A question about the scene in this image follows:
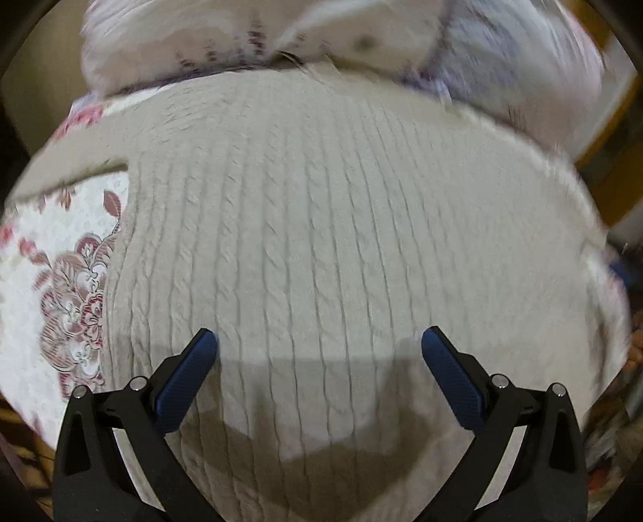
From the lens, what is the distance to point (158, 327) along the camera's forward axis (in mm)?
119

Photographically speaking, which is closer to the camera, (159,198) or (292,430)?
(292,430)

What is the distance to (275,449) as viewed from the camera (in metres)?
0.101

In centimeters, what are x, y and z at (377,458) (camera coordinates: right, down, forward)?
(3.3, 11.0, 10.4)

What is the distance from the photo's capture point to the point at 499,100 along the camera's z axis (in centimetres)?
25.5

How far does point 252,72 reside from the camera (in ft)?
0.797

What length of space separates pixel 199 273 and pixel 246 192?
2.67 inches

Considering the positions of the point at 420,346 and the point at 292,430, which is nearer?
the point at 292,430

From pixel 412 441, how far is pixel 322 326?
91 mm

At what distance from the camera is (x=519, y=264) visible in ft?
0.590

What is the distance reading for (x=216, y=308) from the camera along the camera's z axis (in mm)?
130

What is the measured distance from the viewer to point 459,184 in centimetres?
20.4

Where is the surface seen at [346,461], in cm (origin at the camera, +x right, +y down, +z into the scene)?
(1.5, 10.8, 10.2)

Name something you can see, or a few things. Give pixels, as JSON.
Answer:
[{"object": "floral bedspread", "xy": [60, 281]}, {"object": "cream cable-knit sweater", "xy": [321, 224]}]

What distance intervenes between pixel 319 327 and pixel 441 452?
0.384 ft

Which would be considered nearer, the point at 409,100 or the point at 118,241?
the point at 118,241

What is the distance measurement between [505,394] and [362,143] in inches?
8.64

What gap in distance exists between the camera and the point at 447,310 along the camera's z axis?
0.150 meters
